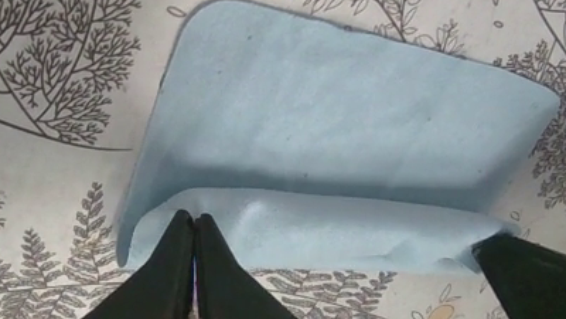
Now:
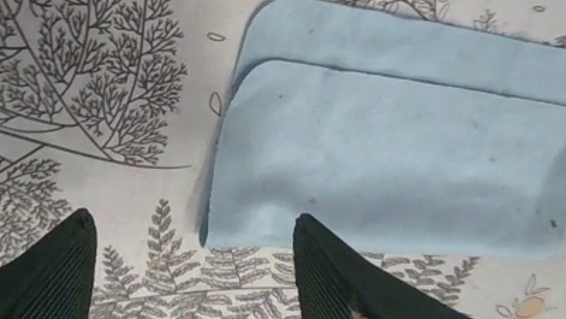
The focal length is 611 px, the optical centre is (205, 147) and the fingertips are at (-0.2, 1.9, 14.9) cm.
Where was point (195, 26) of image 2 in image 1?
out of view
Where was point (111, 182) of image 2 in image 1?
[41, 159]
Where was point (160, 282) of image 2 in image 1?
[82, 271]
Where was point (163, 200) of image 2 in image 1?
[96, 184]
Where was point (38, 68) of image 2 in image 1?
out of view
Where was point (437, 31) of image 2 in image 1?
[380, 46]
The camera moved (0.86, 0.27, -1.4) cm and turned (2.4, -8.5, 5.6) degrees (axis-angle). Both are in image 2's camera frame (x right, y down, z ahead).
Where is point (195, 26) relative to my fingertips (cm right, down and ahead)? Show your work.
In image 1: out of view, so can't triangulate
Depth by eye ≈ 15.0 cm
Right of the camera = (x - centre x) * depth / focal length = (195 - 205) * 15.0 / 611 = -0.2 cm
Down from the camera = (y - centre y) * depth / focal length = (26 - 147) * 15.0 / 611 = -3.0 cm
From the fingertips = (right, down, depth) - fingertips = (-0.2, -3.0, 15.0) - (-0.2, 1.9, 14.9) = (0.0, -4.9, 0.1) cm
Between the fingers? no
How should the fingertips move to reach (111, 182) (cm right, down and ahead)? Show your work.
In image 1: (41, 159)
Lens distortion: small
Without the rotation = (41, 159) rotated by (-2.4, 8.5, -5.6) degrees = (138, 195)
Parallax in x = 138 - 111 = 27 px
Pixels from centre = 138 - 205 = -67 px
Depth = (focal length * move right - pixels from centre * move ahead) / parallax = (611 * 0.86 - (-67) * (-1.4)) / 27 = (525.46 - 93.8) / 27 = 431.66 / 27 = 16.0 cm
Right of the camera = (x - centre x) * depth / focal length = (111 - 205) * 16.0 / 611 = -2.5 cm
Down from the camera = (y - centre y) * depth / focal length = (182 - 147) * 16.0 / 611 = 0.9 cm
From the fingertips = (right, down, depth) - fingertips = (-2.5, 0.9, 16.0) - (-0.2, 1.9, 14.9) = (-2.3, -1.0, 1.1) cm
Between the fingers? maybe
